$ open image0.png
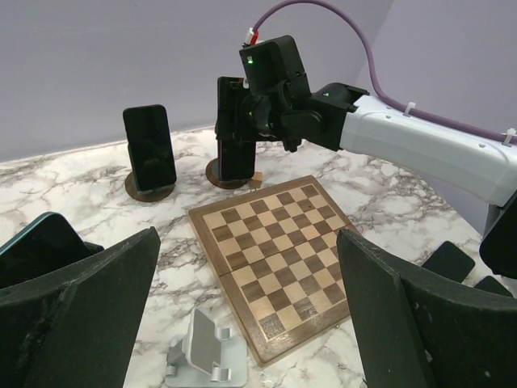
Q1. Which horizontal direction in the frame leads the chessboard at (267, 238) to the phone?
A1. left

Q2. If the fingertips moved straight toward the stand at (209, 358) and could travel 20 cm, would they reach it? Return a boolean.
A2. false

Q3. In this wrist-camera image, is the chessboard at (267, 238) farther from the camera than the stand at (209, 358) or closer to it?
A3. farther

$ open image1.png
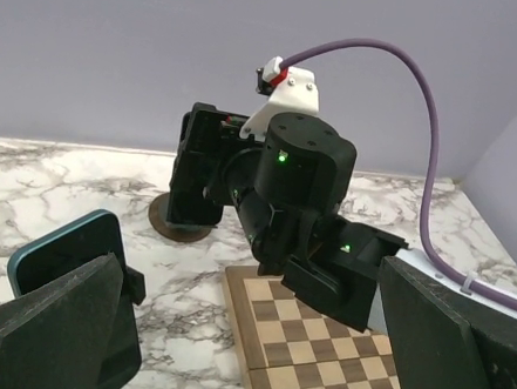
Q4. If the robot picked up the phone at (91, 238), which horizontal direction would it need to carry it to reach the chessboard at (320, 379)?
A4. right

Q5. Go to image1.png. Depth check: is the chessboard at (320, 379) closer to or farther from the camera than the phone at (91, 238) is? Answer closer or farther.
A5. farther

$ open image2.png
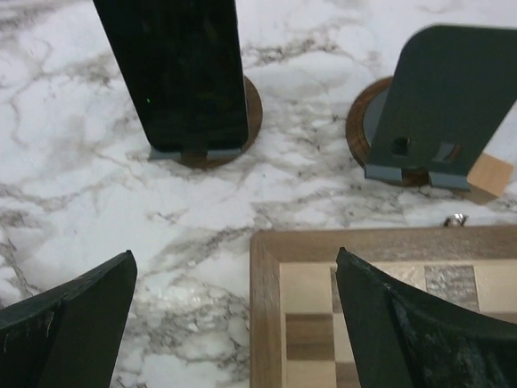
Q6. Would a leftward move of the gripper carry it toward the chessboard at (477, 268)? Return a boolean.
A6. false

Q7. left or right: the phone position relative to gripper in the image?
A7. left

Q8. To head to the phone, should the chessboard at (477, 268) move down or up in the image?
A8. up

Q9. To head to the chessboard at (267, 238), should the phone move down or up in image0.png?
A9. down

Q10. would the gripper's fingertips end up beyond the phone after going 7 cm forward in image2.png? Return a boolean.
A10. false

